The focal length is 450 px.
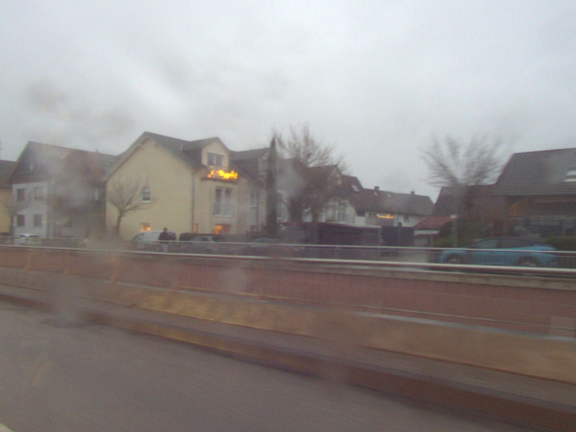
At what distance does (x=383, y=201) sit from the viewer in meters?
67.9

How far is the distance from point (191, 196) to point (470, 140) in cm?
2292

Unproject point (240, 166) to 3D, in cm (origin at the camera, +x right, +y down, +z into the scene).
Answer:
(-347, -345, 3266)

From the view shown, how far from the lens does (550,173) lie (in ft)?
106

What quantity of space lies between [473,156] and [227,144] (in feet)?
80.4

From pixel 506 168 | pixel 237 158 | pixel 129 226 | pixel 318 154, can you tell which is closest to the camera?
pixel 506 168

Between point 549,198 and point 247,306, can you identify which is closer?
point 247,306

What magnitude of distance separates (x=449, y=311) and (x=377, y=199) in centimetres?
5520

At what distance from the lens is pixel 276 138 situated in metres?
34.2

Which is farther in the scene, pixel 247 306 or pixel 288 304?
pixel 247 306

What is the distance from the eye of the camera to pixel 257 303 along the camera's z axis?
1754 cm

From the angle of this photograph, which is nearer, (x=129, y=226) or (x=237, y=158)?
(x=129, y=226)

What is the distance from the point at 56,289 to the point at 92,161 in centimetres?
4038

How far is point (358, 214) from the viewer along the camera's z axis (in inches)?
2435

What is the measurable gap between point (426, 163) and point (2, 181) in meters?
52.5

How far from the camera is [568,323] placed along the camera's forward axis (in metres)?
11.6

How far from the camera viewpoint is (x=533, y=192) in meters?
30.7

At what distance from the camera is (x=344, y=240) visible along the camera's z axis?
2966 cm

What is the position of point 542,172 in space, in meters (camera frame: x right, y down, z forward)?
(17.65, -2.95, 32.67)

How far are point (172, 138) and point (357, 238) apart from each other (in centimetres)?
1618

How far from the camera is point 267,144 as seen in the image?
32795 mm

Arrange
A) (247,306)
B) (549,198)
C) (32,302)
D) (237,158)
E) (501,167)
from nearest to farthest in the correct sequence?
1. (32,302)
2. (501,167)
3. (247,306)
4. (549,198)
5. (237,158)

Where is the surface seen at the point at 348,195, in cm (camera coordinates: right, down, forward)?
(238, -79, 1809)
